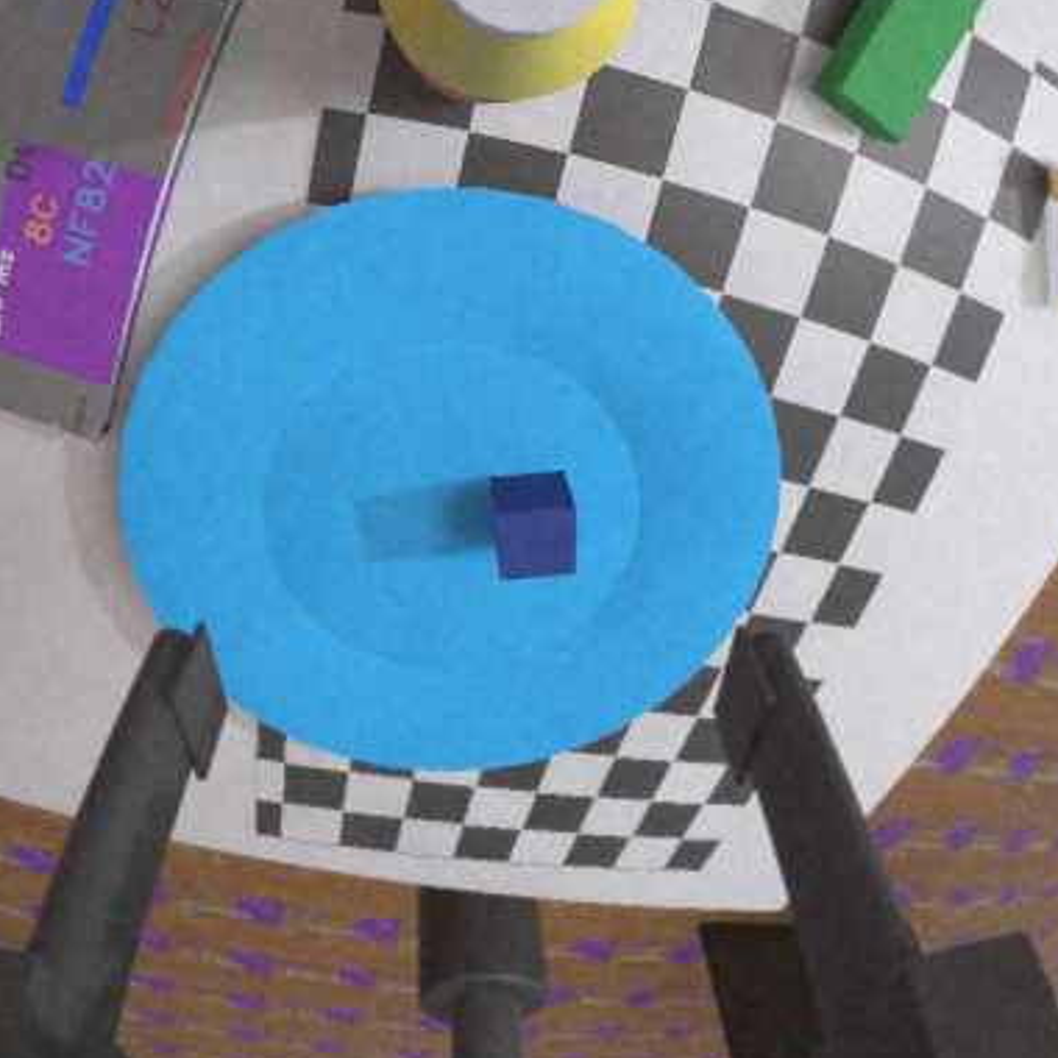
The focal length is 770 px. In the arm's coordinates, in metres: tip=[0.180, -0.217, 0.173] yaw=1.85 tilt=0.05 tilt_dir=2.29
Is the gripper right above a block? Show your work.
Block: pixel (533, 524)
Spot straight below the gripper: (454, 388)
Error right in the image ≈ 0.025 m
Error up in the image ≈ -0.037 m
Image right, in the arm's axes = (cos(yaw), sin(yaw)) = (cos(1.85), sin(1.85)) = (-0.276, 0.961)
Image up, in the arm's axes = (-sin(yaw), cos(yaw)) = (-0.961, -0.276)
Move = error right × image right + error up × image up = 0.025 × (-0.276, 0.961) + (-0.037) × (-0.961, -0.276) = (0.029, 0.034) m
Target = tip + move = (0.180, -0.217) + (0.029, 0.034) = (0.209, -0.183) m
Distance to move = √(0.029² + 0.034²) = 0.045 m
Lined up (within 0.02 m)? 0.045 ≥ 0.02, so no
